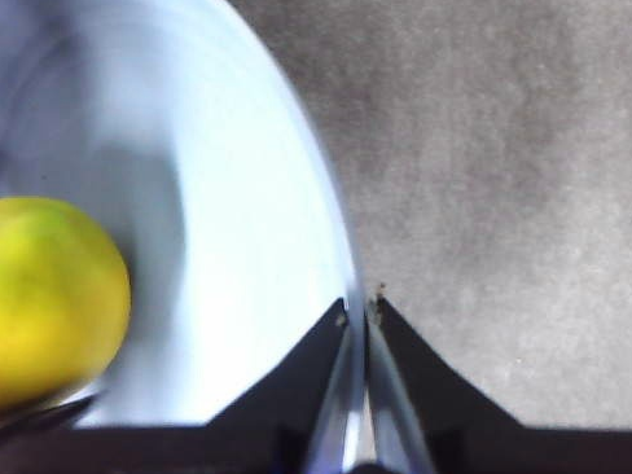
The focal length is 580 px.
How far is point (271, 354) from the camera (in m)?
0.161
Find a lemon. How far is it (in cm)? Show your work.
Position in the image: (18, 299)
Endpoints: (33, 197), (33, 411)
Span in pixels = 411 - 197 = 214 px
Actual span ≈ 6.1 cm
Distance from the camera = focal length × actual span / span in pixels = 580 × 6.1 / 214 = 16.5 cm
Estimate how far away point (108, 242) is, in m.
0.181
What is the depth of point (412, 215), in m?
0.232
